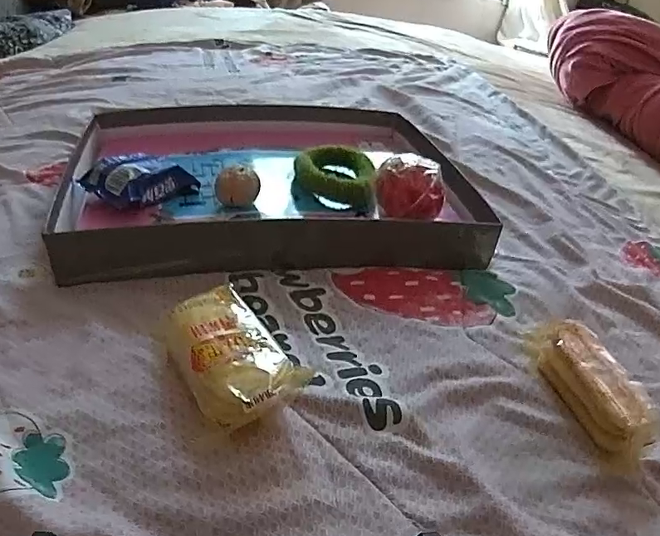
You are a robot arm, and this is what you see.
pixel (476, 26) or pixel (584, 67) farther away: Pixel (476, 26)
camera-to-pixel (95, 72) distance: 66.2 centimeters
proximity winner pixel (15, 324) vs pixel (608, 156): Pixel (15, 324)
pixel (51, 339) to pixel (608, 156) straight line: 77.8 centimeters
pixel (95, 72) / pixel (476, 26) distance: 274.9 centimeters
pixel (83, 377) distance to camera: 22.4 centimeters
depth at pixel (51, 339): 24.3 centimeters
